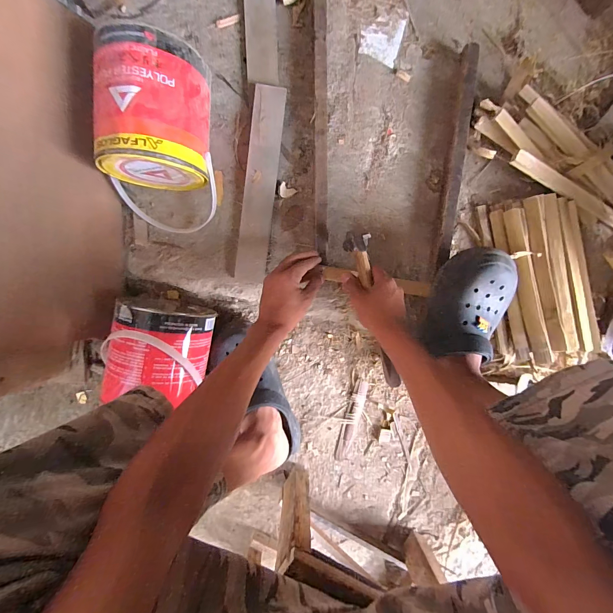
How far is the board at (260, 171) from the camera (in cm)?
53.9
